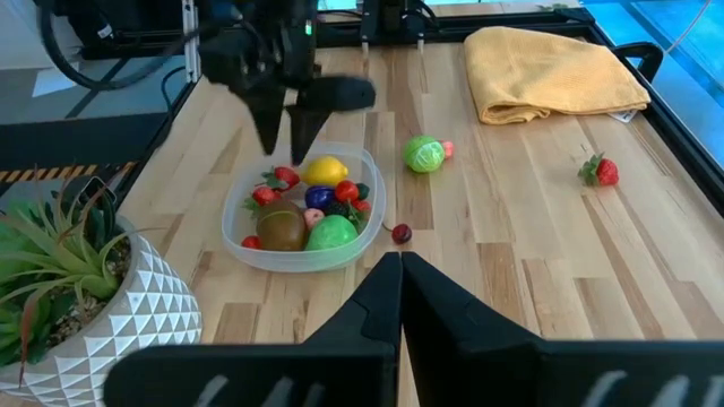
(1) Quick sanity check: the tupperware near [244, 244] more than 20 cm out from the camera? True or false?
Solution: true
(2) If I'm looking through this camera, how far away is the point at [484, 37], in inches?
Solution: about 25.1 in
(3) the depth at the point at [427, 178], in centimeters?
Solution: about 46.7 cm
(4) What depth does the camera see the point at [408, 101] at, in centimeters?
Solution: about 58.1 cm
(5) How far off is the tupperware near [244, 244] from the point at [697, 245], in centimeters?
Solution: about 47.4 cm
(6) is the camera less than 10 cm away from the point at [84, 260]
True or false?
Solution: false
